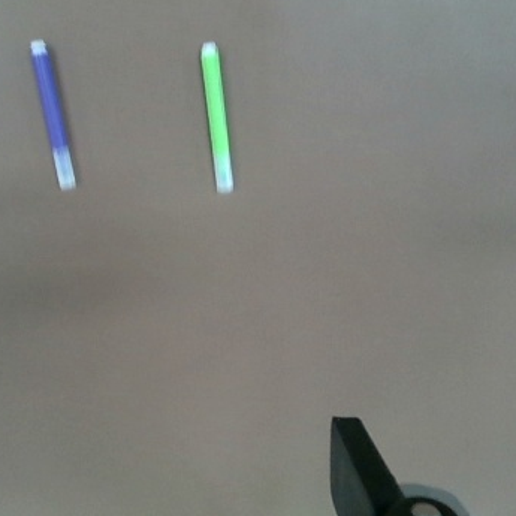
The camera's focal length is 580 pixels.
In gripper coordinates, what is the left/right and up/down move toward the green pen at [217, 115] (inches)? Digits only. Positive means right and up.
(+1.0, +4.6)
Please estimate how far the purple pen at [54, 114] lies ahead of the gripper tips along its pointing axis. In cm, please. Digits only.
38.9
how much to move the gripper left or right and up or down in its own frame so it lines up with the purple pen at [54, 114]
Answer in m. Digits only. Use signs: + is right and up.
(-0.125, +0.119)
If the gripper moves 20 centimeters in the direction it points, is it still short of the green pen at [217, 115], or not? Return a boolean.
true
